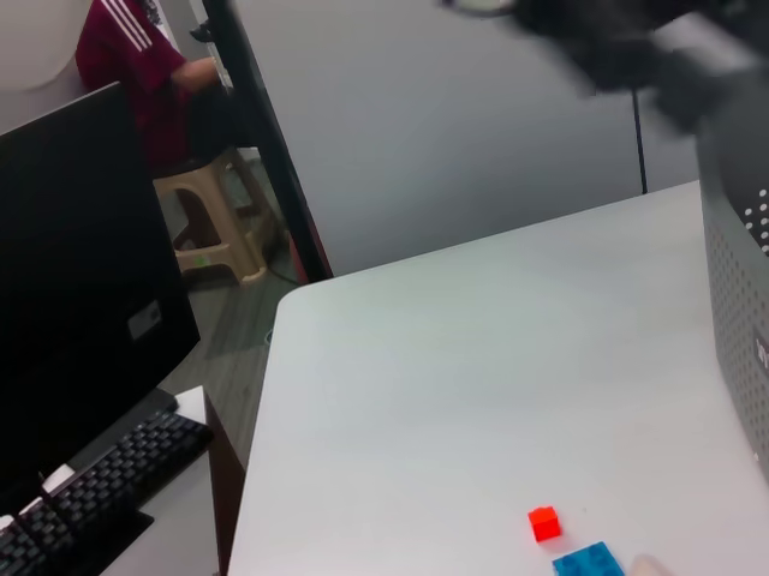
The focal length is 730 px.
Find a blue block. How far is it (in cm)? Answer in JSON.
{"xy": [596, 555], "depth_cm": 39.6}
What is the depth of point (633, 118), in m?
0.812
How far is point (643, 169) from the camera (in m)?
0.843
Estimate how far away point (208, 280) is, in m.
2.804
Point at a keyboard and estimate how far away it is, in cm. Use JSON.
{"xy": [166, 443], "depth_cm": 91.0}
